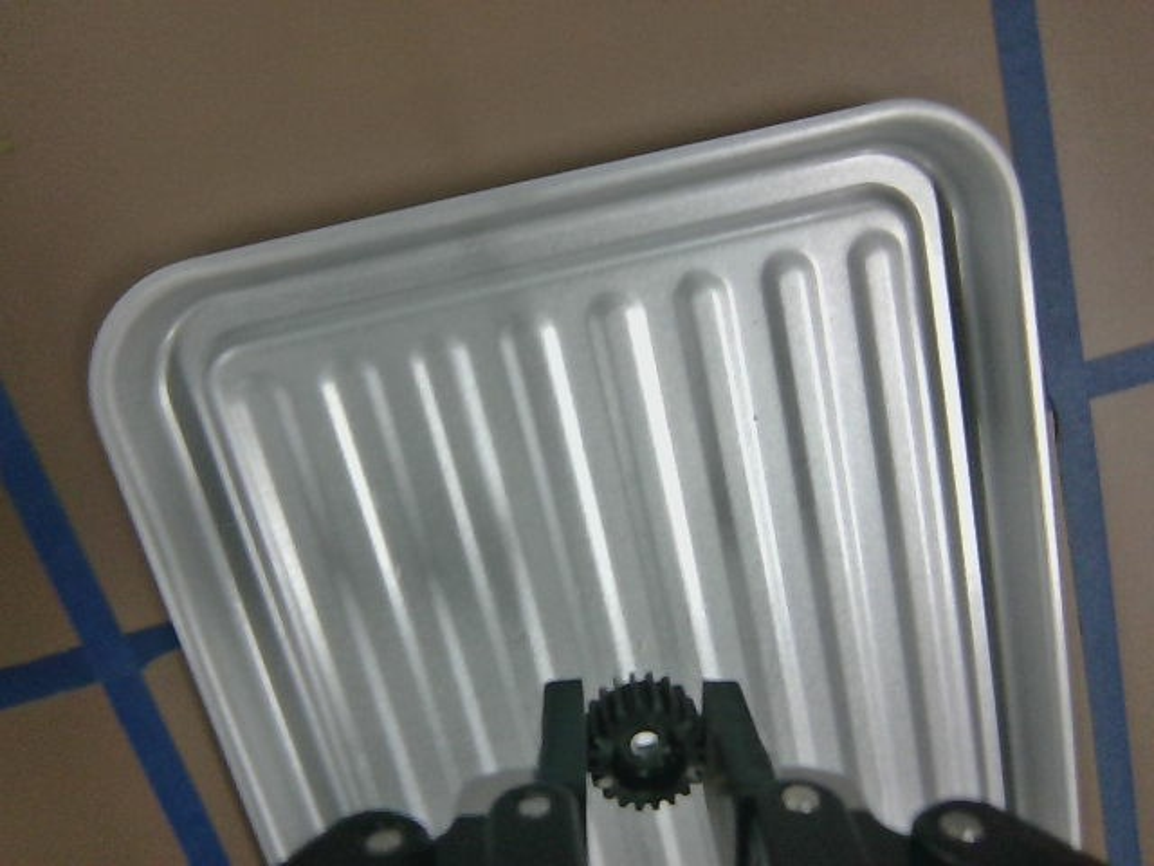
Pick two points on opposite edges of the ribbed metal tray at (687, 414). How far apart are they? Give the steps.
Physical span: about 21.0 cm
Opposite edges: (145, 543), (1047, 463)
Span in pixels = sqrt((1047 - 145)^2 + (543 - 463)^2) = 906 px
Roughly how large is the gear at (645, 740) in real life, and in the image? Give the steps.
Physical span: about 2.2 cm
Opposite edges: (642, 679), (649, 803)
Span in pixels = sqrt((649 - 642)^2 + (803 - 679)^2) = 124 px
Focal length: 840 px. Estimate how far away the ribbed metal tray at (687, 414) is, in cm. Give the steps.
Distance from the camera = focal length * physical span / span in pixels = 840 * 21.0 / 906 = 19.5 cm
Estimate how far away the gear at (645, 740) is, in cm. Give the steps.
Distance from the camera = focal length * physical span / span in pixels = 840 * 2.2 / 124 = 14.9 cm
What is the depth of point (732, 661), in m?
0.212
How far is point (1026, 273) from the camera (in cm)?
18.8
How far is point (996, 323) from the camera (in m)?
0.197
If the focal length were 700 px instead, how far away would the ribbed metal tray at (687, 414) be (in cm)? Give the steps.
Distance from the camera = focal length * physical span / span in pixels = 700 * 21.0 / 906 = 16.2 cm
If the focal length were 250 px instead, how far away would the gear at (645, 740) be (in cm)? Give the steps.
Distance from the camera = focal length * physical span / span in pixels = 250 * 2.2 / 124 = 4.4 cm
